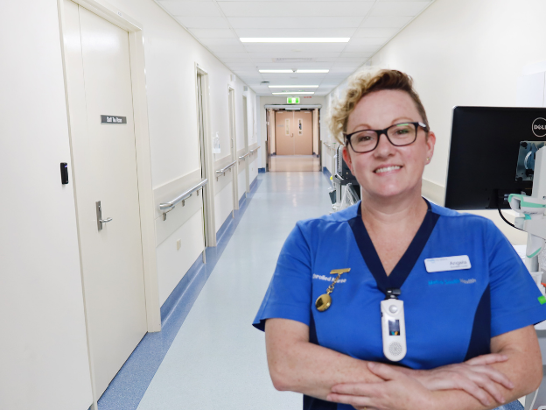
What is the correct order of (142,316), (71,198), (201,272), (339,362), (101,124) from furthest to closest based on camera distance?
(201,272)
(142,316)
(101,124)
(71,198)
(339,362)

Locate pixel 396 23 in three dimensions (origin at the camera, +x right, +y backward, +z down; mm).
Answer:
(1232, -4393, -1805)

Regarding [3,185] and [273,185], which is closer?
[3,185]

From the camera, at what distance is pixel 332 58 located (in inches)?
260

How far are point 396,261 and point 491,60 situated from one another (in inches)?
85.6

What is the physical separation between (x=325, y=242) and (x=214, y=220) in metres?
4.66

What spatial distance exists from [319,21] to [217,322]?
289 centimetres

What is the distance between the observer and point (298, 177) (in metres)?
12.9

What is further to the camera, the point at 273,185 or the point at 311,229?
the point at 273,185

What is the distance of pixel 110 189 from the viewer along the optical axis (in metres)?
2.74

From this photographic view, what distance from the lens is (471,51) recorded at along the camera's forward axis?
302 cm

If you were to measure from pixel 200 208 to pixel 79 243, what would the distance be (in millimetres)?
2841

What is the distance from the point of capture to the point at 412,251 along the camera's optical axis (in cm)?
110

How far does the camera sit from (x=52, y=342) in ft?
6.65

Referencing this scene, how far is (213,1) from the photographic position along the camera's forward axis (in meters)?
3.65

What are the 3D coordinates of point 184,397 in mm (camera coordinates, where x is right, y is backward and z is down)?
(-483, -2518, 1055)

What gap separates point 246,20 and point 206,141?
1679 mm

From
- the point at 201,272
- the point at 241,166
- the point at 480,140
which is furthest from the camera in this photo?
the point at 241,166

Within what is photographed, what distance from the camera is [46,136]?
2.01 meters

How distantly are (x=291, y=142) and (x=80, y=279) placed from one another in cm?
2012

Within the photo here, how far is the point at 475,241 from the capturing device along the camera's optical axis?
1.11 meters

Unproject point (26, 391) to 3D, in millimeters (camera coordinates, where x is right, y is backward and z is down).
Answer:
(-945, -1817, 717)

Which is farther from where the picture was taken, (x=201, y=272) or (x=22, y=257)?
(x=201, y=272)
